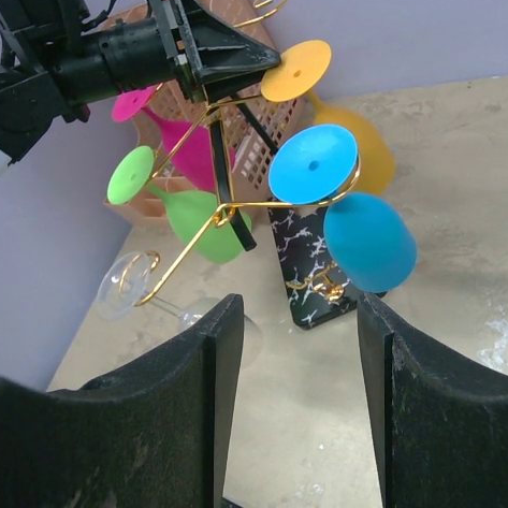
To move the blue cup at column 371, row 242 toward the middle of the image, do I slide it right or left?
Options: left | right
left
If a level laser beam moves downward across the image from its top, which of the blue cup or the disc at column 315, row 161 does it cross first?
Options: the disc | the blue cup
the disc
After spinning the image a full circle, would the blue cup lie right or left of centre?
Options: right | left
right
